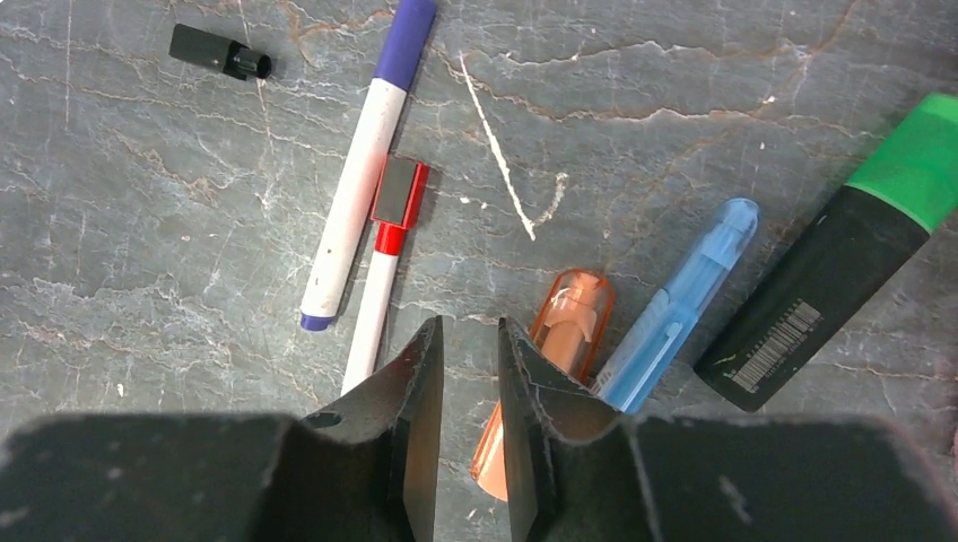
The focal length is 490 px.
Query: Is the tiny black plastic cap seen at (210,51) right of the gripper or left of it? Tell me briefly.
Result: Left, judging by the image.
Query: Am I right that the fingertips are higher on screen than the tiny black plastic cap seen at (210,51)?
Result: No.
